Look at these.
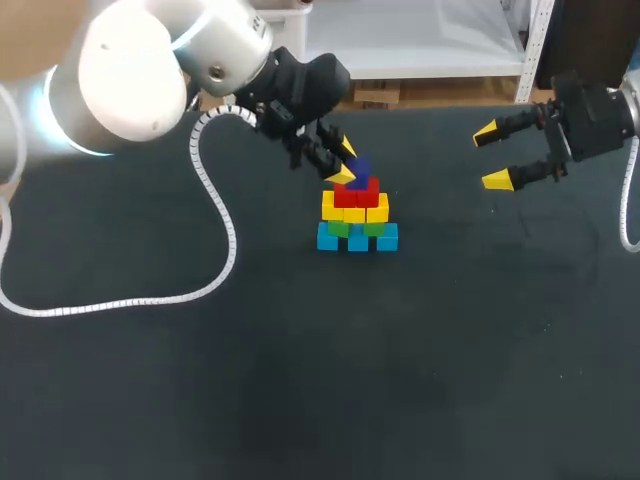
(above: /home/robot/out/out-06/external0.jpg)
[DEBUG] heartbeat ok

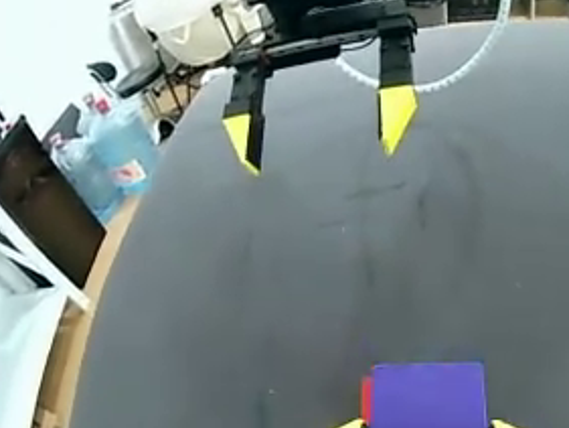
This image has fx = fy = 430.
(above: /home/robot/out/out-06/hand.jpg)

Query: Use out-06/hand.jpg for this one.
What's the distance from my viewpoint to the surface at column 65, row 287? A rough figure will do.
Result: 1589mm
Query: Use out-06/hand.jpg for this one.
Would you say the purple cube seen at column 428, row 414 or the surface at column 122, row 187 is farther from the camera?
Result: The surface at column 122, row 187
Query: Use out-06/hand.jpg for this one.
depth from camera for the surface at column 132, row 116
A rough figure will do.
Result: 1936mm
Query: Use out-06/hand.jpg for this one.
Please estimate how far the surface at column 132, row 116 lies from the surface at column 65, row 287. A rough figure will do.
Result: 818mm
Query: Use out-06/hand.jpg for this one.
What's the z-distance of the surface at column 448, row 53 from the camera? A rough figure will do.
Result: 539mm
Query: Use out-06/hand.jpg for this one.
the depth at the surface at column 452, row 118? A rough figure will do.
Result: 433mm
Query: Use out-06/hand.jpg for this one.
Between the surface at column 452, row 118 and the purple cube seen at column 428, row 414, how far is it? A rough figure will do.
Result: 400mm
